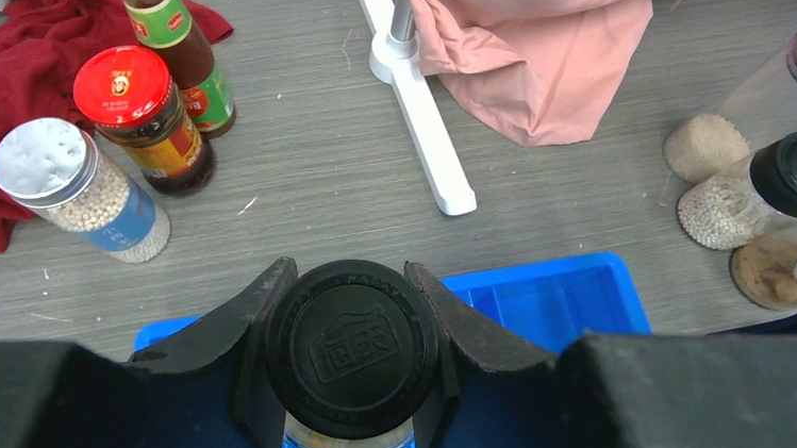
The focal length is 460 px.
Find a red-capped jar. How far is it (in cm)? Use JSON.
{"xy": [128, 98], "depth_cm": 31.2}
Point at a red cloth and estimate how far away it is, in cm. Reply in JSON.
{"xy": [5, 85], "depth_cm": 39.7}
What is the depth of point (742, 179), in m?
0.36
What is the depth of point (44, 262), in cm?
40.9
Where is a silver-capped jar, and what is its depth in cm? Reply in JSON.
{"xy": [55, 173], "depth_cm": 27.8}
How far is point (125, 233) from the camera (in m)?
0.35
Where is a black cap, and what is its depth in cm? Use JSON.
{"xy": [350, 335], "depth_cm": 8.9}
